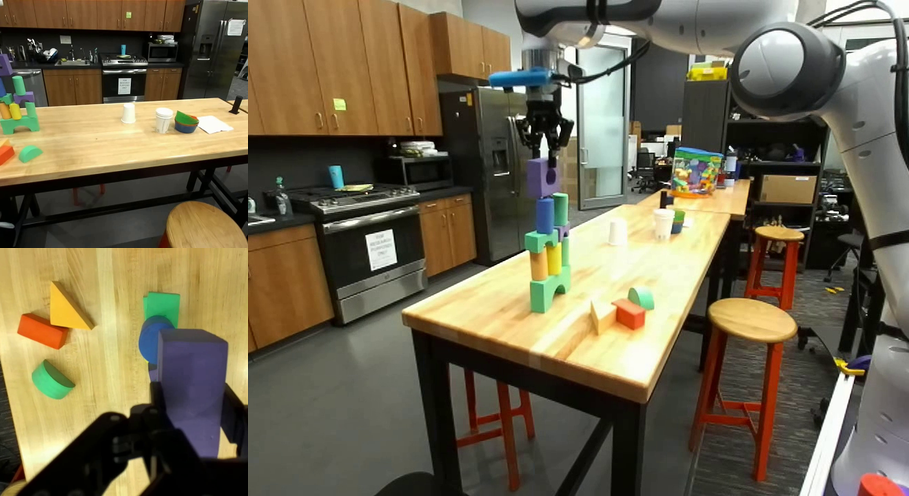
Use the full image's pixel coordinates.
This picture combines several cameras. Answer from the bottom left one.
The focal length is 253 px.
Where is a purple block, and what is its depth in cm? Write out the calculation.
Pixel: (195, 368)
Edges: (162, 391), (223, 394)
Apparent size = √((223 - 162)² + (394 - 391)²) = 61 px
Real size ≈ 3.7 cm
Distance = focal length · real size / apparent size = 253 · 3.7 / 61 = 15.3 cm
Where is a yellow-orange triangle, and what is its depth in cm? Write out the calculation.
Pixel: (65, 309)
Edges: (50, 323), (75, 302)
Apparent size = √((75 - 50)² + (323 - 302)²) = 33 px
Real size ≈ 5.7 cm
Distance = focal length · real size / apparent size = 253 · 5.7 / 33 = 43.7 cm
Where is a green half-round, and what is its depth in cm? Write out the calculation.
Pixel: (50, 382)
Edges: (35, 369), (66, 395)
Apparent size = √((66 - 35)² + (395 - 369)²) = 40 px
Real size ≈ 7.6 cm
Distance = focal length · real size / apparent size = 253 · 7.6 / 40 = 48.1 cm
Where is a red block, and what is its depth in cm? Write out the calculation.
Pixel: (42, 330)
Edges: (38, 342), (47, 319)
Apparent size = √((47 - 38)² + (342 - 319)²) = 25 px
Real size ≈ 4.4 cm
Distance = focal length · real size / apparent size = 253 · 4.4 / 25 = 44.5 cm
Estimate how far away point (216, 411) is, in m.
0.155
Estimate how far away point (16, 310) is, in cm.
47.3
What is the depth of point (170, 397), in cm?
15.4
